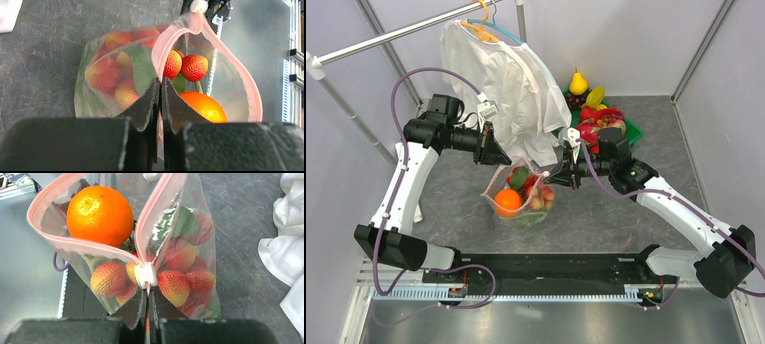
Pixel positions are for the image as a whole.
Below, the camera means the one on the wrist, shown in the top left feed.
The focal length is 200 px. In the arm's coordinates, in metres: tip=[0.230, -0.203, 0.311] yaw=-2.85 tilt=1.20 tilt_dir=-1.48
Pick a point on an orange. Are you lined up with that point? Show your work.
Orange: pixel (204, 106)
Spot straight below the gripper: (92, 103)
Offset right in the picture ≈ 0.076 m
Offset up in the picture ≈ -0.014 m
Picture right, in the arm's axes = (cos(yaw), sin(yaw)) = (cos(-2.85), sin(-2.85)) = (-0.958, -0.287)
Picture up, in the arm's axes = (-sin(yaw), cos(yaw)) = (0.287, -0.958)
Move = offset right × picture right + offset up × picture up = 0.076 × (-0.958, -0.287) + (-0.014) × (0.287, -0.958) = (-0.077, -0.008) m
Goal = tip + move = (0.230, -0.203) + (-0.077, -0.008) = (0.153, -0.211) m
Distance to move = √((-0.077)² + (-0.008)²) = 0.077 m
Lined up (within 0.02 m)? 0.077 ≥ 0.02, so no
